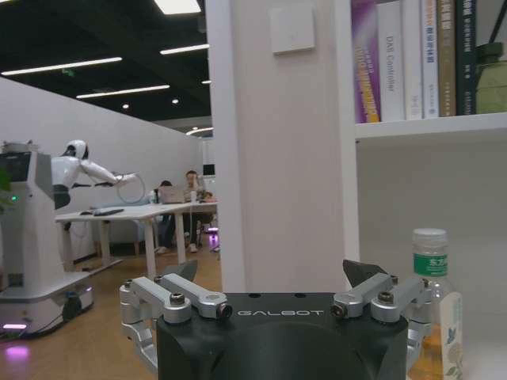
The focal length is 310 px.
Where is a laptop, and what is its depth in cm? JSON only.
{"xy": [169, 194], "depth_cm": 422.0}
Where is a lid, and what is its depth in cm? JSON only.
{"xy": [433, 237], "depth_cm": 39.5}
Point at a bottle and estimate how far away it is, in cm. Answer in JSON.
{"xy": [440, 358], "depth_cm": 38.4}
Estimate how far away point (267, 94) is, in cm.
65.6
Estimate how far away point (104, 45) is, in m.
5.777
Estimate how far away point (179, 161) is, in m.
6.460
